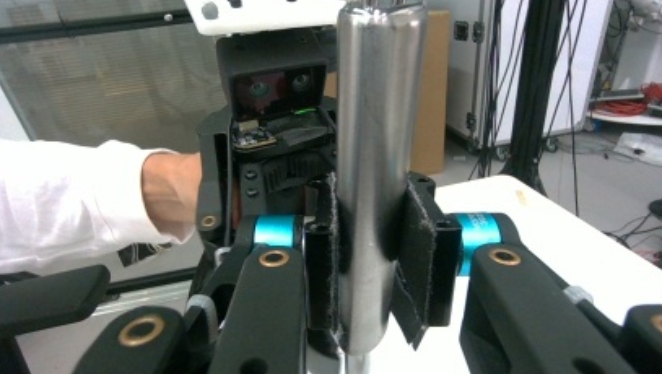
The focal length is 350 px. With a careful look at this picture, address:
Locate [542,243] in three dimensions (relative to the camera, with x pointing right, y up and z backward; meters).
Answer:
(0.304, -0.081, -0.506)

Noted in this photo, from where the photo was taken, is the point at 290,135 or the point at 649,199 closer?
the point at 290,135

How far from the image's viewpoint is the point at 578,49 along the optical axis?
6.856ft

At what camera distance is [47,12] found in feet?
4.710

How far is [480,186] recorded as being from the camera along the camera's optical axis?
2.208ft

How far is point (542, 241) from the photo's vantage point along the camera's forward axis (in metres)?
0.509

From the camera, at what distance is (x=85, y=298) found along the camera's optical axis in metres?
0.403

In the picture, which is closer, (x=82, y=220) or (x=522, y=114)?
(x=82, y=220)

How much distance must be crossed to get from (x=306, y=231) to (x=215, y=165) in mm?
84

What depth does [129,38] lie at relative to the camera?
1.602 meters

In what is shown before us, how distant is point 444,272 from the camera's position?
8.0 centimetres

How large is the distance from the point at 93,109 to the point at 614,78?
10.868 ft

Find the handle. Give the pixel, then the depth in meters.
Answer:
[376,156], 0.082 meters

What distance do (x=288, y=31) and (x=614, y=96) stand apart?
117.87 inches

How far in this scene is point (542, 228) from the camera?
0.536 meters

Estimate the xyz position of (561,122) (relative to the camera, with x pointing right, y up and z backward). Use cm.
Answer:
(144.9, 40.3, -220.8)

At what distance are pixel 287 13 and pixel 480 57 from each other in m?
2.079

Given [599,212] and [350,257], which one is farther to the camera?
[599,212]
